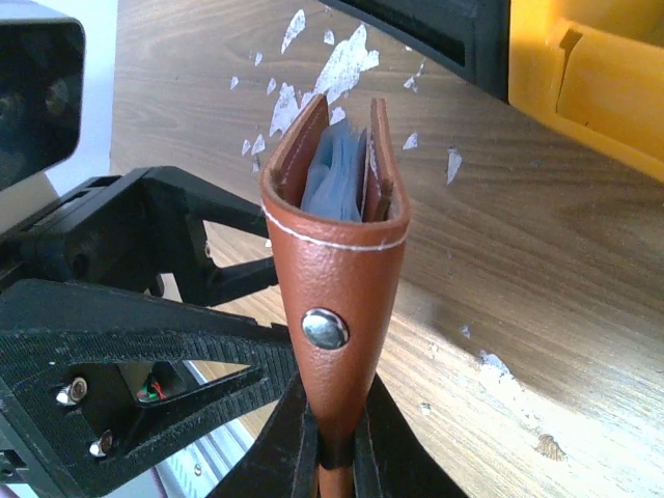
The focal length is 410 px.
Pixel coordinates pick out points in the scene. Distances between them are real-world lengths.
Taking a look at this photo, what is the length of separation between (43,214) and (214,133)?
0.199 m

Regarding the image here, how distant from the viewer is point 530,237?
14.1 centimetres

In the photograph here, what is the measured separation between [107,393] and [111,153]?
538 millimetres

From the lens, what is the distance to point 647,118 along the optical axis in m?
0.084

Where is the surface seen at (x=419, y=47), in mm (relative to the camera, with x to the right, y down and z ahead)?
(29, -68, 136)

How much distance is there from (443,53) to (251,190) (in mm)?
180

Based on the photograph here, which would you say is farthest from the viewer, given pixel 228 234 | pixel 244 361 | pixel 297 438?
pixel 228 234

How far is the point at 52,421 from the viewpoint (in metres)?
0.103

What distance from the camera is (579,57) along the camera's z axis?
87 millimetres

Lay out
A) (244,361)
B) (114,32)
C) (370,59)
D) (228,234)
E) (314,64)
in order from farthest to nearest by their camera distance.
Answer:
(114,32) → (228,234) → (314,64) → (370,59) → (244,361)

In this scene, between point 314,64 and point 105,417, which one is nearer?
point 105,417

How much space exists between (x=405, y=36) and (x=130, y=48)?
1.531 ft

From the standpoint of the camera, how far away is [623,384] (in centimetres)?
12.2

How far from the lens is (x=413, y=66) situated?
0.579 feet

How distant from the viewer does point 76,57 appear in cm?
12.3

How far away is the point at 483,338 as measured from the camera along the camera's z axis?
15.5 centimetres

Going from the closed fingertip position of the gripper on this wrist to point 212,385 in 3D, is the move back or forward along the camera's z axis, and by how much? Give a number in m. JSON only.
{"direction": "forward", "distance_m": 0.026}

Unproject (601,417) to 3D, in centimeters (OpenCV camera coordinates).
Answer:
(8.4, 5.3, 12.7)

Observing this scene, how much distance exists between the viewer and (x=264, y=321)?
0.273m

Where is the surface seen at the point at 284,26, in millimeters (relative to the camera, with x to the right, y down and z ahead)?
(-30, -137, 246)

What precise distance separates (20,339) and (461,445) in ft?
0.508

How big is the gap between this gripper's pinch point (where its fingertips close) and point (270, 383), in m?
0.025

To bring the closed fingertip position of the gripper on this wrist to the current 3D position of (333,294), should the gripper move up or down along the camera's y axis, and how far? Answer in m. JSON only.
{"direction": "up", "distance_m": 0.027}

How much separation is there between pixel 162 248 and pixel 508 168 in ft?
0.474

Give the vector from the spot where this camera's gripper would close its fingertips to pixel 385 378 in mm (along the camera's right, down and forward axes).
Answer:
(24, 28, 98)

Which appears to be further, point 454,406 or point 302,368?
point 454,406

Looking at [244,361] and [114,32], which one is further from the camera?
[114,32]
